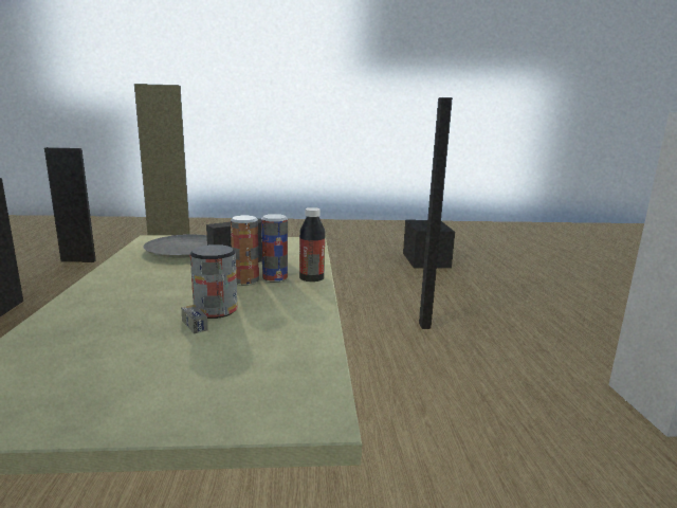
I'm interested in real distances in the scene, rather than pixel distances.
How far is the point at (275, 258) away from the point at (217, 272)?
195 mm
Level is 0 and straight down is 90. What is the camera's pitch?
17°
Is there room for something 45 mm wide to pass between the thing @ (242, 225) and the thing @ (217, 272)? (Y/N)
Y
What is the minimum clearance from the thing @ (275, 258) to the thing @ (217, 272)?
126 mm
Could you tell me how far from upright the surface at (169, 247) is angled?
88°
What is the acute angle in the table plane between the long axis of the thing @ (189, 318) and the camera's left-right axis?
54°
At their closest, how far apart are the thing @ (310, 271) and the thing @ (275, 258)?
25 mm
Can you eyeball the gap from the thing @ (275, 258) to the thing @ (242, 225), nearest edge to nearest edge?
8 mm
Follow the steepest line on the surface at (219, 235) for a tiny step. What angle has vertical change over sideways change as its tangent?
90°
